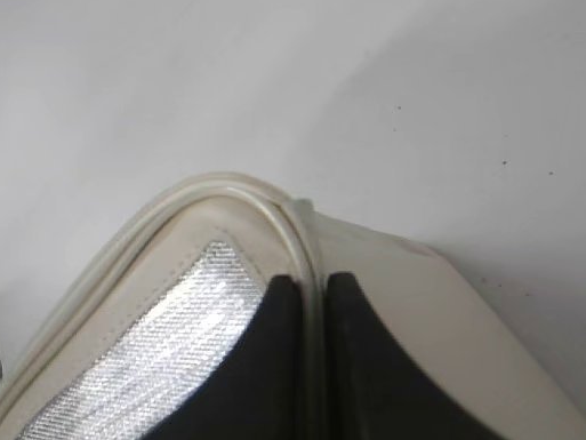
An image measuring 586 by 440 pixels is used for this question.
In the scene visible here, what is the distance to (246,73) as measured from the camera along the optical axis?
1.042 ft

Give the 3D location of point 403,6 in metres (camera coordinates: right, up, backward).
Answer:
(0.054, 0.103, -0.267)

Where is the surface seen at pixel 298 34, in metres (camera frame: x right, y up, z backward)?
(0.003, 0.100, -0.301)

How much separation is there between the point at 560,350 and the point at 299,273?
0.136 meters

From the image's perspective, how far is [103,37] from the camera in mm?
404

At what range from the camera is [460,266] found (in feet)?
0.747

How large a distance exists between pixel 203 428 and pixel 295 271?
47 millimetres

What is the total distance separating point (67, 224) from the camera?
38.2 cm

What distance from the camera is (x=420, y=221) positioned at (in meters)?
0.241

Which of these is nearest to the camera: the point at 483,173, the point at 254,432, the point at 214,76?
the point at 254,432

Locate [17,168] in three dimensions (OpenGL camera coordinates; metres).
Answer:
(-0.205, 0.039, -0.431)

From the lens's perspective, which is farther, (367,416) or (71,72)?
(71,72)

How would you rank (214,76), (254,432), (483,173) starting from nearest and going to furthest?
(254,432)
(483,173)
(214,76)

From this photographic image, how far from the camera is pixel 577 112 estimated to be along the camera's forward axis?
213 mm

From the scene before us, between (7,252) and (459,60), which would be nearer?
(459,60)

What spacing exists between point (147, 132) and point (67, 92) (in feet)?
0.330

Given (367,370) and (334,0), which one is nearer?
(367,370)

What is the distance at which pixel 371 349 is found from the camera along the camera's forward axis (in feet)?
0.285

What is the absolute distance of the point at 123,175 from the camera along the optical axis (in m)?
0.360

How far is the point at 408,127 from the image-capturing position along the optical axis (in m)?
0.253

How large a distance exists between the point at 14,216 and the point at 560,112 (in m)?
0.369

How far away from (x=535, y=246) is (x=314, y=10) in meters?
0.170

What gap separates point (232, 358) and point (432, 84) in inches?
7.77
